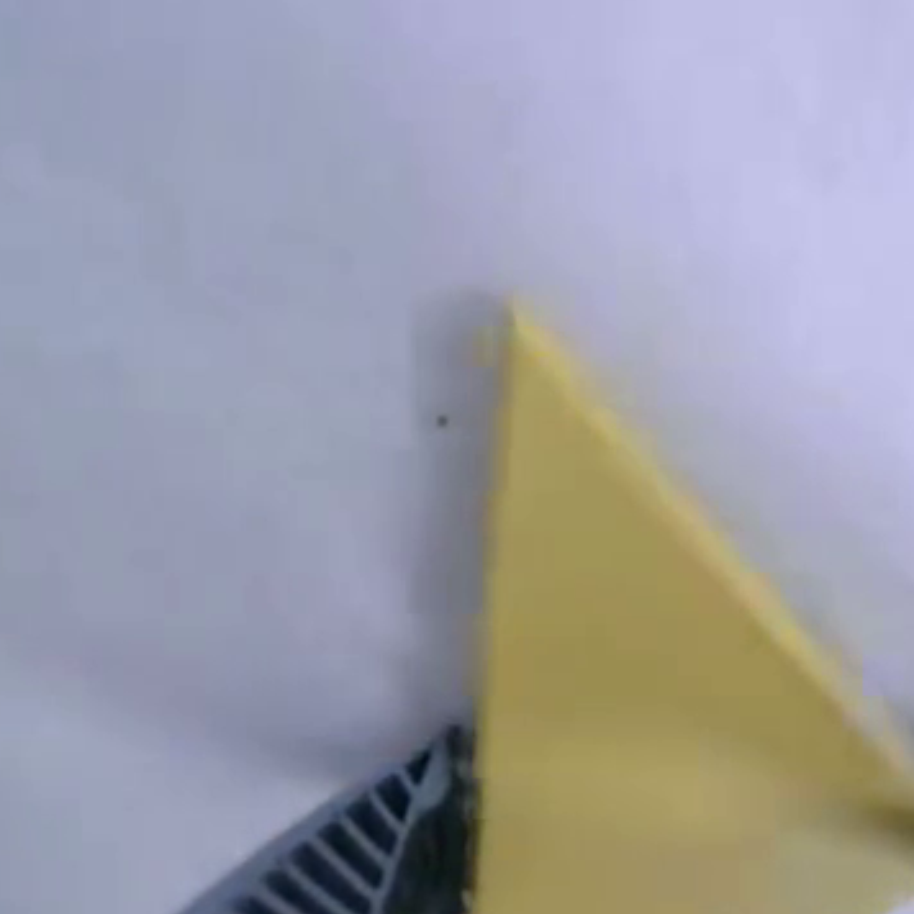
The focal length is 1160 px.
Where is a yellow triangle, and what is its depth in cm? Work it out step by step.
Location: (702, 810)
Endpoints: (480, 739), (903, 754)
Size in the image = sqrt((903 - 480)^2 + (754 - 739)^2) = 423 px
Physical size ≈ 4.3 cm
Depth = focal length * physical size / size in the image = 1160 * 4.3 / 423 = 11.8 cm
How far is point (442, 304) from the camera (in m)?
0.103
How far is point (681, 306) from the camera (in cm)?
10.2
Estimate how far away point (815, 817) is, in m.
0.119
